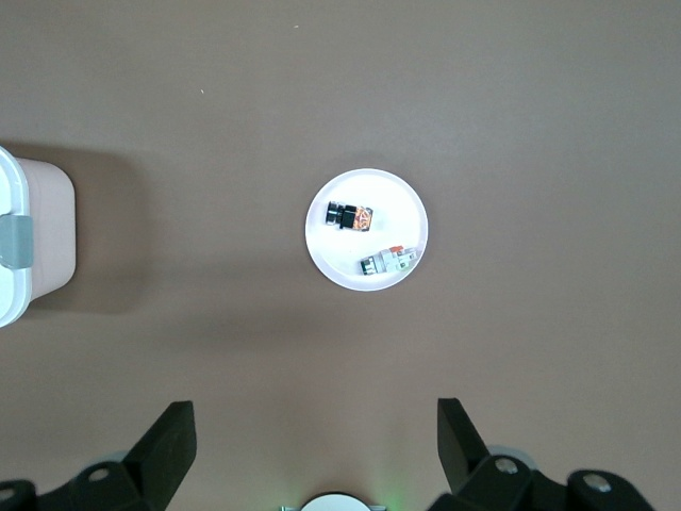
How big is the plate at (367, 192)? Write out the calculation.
Physical size ≈ 18.8 cm
Edge pixels: (304, 229), (428, 229)
Size in the image = 428 - 304 = 124 px
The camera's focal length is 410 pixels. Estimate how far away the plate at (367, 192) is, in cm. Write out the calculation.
Distance from the camera = focal length · physical size / size in the image = 410 · 18.8 / 124 = 62.2 cm
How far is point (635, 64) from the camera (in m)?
0.59
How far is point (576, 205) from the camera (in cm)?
62.7
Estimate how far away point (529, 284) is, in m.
0.65
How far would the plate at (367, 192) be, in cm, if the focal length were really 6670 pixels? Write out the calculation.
Distance from the camera = focal length · physical size / size in the image = 6670 · 18.8 / 124 = 1011.3 cm
